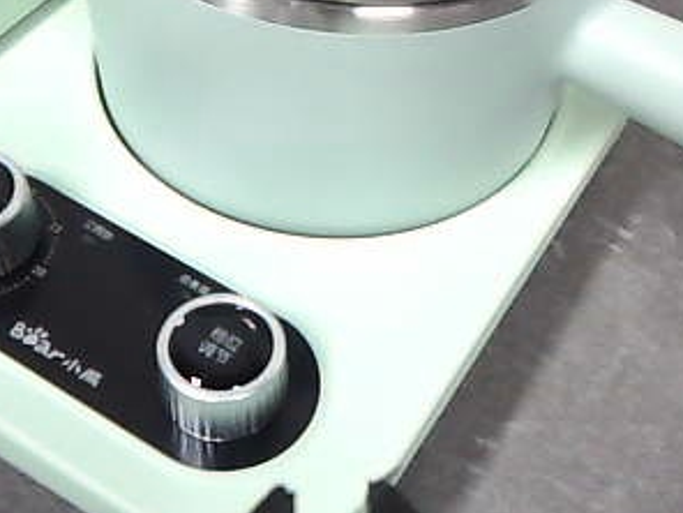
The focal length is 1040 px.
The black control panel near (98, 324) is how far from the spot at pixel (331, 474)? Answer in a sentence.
It comes to 3.0 inches.
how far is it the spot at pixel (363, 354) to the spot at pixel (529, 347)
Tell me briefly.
Straight line: 3.6 inches.
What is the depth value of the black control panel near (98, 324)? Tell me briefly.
Roughly 11.1 inches from the viewpoint.
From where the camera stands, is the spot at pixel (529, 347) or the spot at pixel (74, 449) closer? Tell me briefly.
Should be the spot at pixel (74, 449).
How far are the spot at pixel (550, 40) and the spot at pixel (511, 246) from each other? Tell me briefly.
About 2.6 inches.
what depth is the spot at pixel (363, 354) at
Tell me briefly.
11.2 inches.
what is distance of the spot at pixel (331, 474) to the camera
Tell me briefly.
Close to 10.4 inches.
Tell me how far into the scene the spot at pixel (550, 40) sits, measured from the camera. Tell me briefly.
Roughly 10.7 inches.
